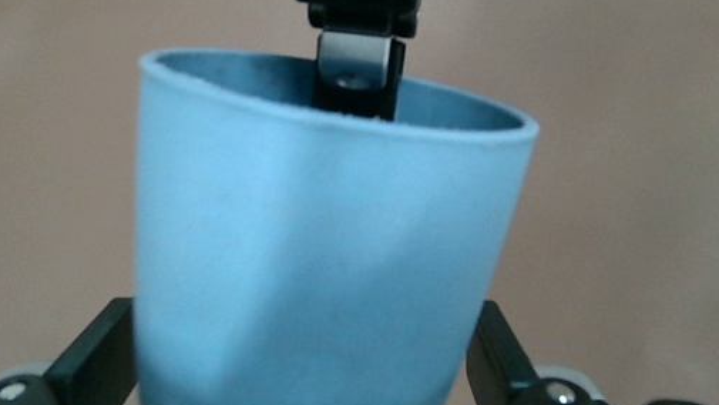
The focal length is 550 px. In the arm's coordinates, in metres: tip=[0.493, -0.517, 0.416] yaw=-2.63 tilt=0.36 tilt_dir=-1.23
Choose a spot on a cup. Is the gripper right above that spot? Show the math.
Cup: at (319, 261)
Going straight down, the gripper lands at: (304, 333)
Gap right in the picture ≈ 0.003 m
Gap up in the picture ≈ 0.019 m
Picture right, in the arm's axes = (cos(yaw), sin(yaw)) = (cos(-2.63), sin(-2.63)) = (-0.872, -0.490)
Picture up, in the arm's axes = (-sin(yaw), cos(yaw)) = (0.490, -0.872)
Move = gap right × picture right + gap up × picture up = 0.003 × (-0.872, -0.490) + 0.019 × (0.490, -0.872) = (0.007, -0.018) m
Target = tip + move = (0.493, -0.517) + (0.007, -0.018) = (0.500, -0.535) m
Length of the move = √(0.007² + (-0.018)²) = 0.019 m
Lined up (within 0.02 m)? 0.019 < 0.02, so yes
